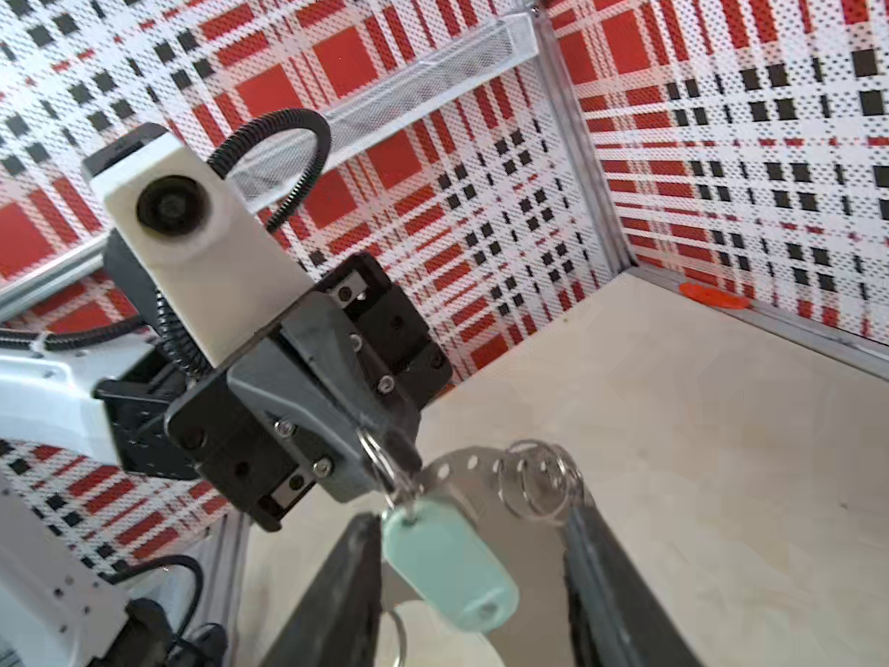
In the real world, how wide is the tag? 2.1 cm
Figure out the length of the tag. 3.9 cm
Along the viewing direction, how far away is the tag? 12.3 cm
